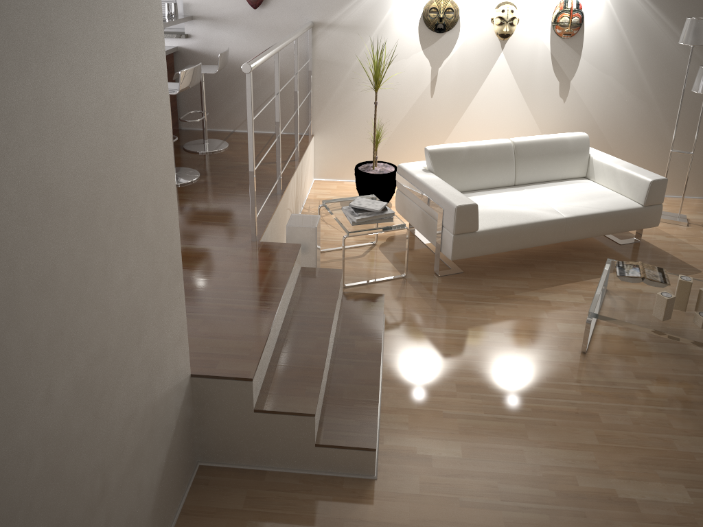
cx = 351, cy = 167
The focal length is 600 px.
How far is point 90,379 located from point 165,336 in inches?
20.9

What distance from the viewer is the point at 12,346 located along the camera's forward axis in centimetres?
124

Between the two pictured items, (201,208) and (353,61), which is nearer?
(201,208)

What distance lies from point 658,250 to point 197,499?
3718mm

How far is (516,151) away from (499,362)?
1.89m

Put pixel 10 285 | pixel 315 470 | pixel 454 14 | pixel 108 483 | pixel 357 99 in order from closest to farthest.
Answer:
pixel 10 285 → pixel 108 483 → pixel 315 470 → pixel 454 14 → pixel 357 99

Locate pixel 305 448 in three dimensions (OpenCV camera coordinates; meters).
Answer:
(-0.19, 1.16, 2.47)

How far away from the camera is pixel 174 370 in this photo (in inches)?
87.0

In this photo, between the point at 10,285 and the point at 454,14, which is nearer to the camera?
the point at 10,285

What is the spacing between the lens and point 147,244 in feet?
6.27

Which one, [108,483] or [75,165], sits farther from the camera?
[108,483]

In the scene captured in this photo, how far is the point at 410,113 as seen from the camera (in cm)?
555

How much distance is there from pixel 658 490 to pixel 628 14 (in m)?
3.90

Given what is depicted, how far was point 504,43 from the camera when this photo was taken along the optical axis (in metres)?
5.28

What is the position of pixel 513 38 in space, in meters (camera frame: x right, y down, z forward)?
(1.42, -1.13, 5.26)

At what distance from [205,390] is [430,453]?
101 cm

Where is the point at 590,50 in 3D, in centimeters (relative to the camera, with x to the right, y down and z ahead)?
(208, -102, 524)

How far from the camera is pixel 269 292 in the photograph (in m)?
2.99

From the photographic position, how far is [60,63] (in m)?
1.37

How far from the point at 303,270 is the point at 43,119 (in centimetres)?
235

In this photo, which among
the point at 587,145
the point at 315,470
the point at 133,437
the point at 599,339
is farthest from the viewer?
the point at 587,145

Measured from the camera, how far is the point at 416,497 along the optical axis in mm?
2402

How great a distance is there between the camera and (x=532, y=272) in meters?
4.18
